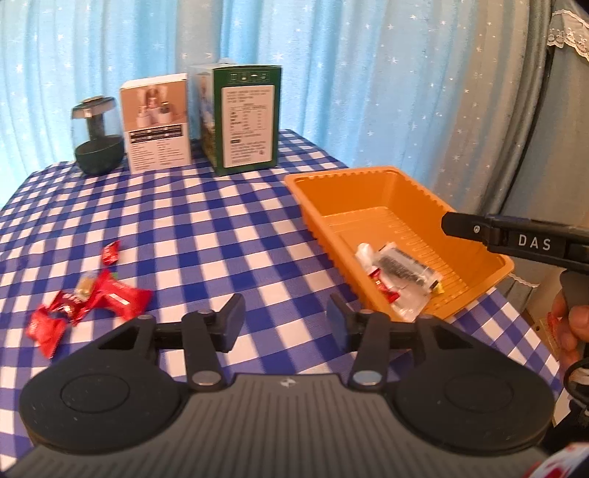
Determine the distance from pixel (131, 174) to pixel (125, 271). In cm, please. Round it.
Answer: approx 29 cm
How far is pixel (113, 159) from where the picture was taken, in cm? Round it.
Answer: Estimated at 49 cm.
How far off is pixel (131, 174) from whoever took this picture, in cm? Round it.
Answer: The camera is 49 cm from pixel (131, 174).
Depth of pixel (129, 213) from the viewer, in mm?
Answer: Depth: 382 mm.
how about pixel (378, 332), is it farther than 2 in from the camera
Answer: yes
